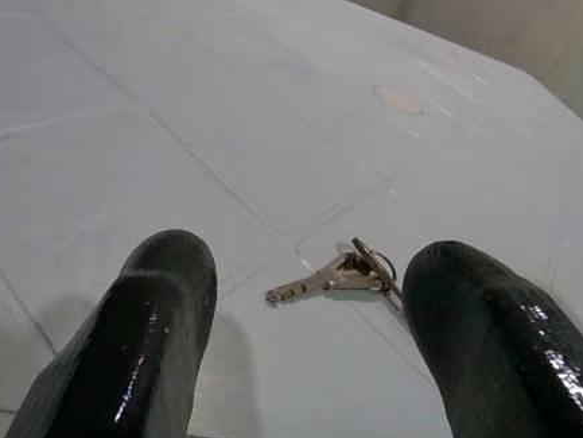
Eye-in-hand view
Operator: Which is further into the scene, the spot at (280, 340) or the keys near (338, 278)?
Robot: keys near (338, 278)
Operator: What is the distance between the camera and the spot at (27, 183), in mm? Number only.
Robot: 209
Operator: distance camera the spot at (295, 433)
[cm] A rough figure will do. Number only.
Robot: 17
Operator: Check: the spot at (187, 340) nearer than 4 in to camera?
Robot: yes
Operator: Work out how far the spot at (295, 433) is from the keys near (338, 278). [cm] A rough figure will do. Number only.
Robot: 8
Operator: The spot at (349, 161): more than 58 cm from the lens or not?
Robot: no
